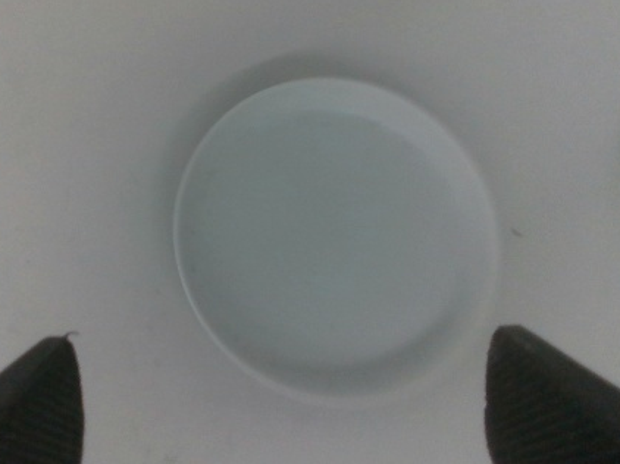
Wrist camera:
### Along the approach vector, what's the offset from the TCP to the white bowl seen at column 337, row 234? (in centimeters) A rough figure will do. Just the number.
25

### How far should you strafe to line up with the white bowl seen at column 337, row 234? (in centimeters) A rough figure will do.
right by 4

